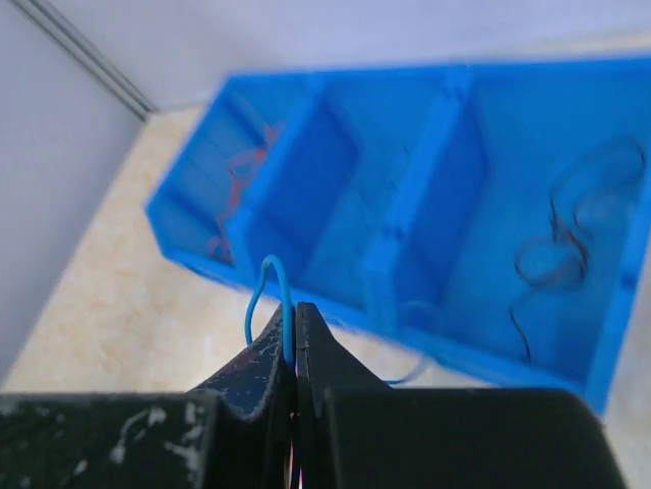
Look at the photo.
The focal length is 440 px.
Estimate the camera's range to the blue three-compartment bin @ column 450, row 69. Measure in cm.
38.2cm.
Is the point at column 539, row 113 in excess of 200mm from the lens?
Yes.
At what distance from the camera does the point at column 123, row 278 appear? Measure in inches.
24.9in.
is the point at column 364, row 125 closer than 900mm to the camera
Yes.
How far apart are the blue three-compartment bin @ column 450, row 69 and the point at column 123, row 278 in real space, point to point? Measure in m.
0.515m.
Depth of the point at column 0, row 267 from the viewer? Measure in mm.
671mm.
